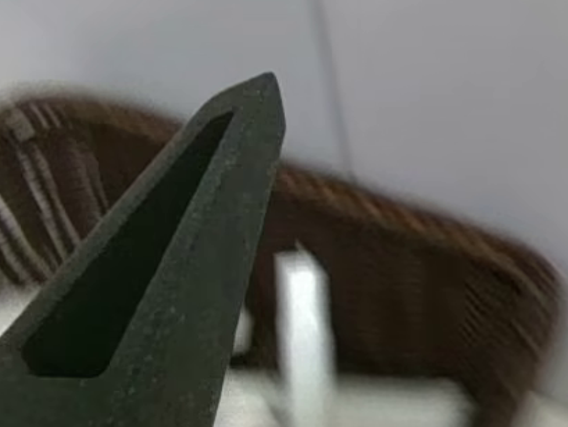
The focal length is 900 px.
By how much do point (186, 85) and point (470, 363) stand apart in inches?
6.98

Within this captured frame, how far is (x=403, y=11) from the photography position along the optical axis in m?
0.311

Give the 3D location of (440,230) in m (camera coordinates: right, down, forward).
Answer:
(0.064, 0.007, 0.364)

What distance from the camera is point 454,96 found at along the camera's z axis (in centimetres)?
32.3

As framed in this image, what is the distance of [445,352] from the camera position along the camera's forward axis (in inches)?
15.91

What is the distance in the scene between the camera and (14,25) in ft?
1.596

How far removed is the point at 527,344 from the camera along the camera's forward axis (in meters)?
0.320

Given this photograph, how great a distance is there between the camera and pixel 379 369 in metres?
0.435

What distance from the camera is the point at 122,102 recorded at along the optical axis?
0.456 m

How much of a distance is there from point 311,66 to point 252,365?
162mm

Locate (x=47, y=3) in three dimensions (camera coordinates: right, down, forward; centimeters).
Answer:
(-10.6, -9.9, 45.3)

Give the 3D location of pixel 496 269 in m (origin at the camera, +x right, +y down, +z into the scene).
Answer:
(0.083, 0.022, 0.348)

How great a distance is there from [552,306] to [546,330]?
0.010 meters

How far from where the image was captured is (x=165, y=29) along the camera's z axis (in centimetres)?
40.8

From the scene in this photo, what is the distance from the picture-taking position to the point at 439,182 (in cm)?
36.3
